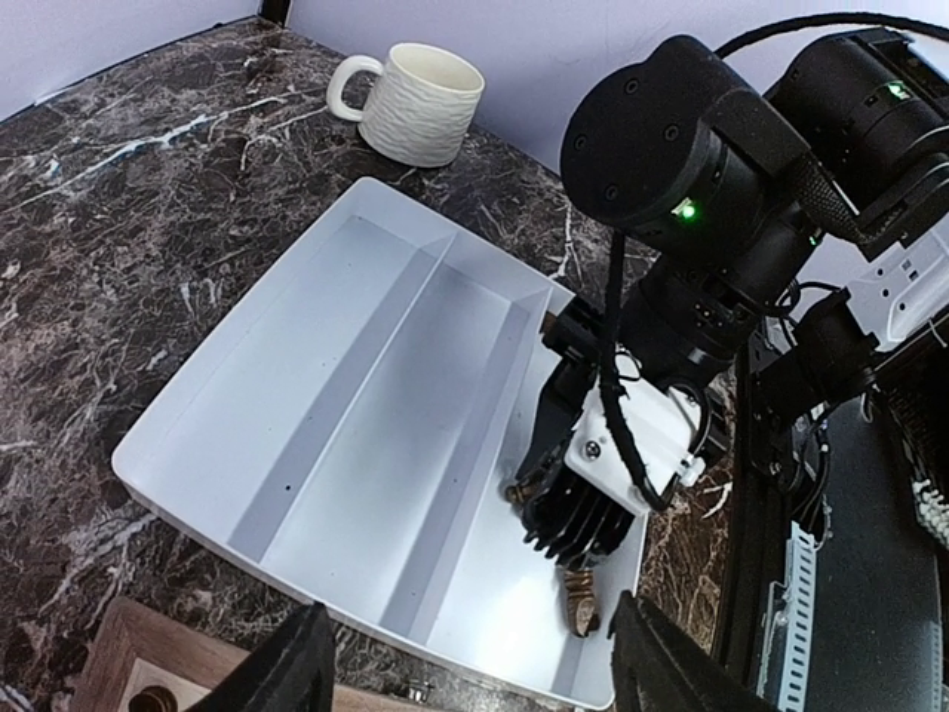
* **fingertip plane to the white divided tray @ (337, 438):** 16.6cm
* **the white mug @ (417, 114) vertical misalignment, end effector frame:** 11.4cm up
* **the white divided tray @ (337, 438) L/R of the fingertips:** left
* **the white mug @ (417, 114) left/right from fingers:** 4.2cm left
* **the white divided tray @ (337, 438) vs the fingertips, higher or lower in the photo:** higher
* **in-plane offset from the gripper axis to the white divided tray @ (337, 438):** 7.1cm left; 6.2cm down
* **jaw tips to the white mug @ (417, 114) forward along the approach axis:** 38.4cm
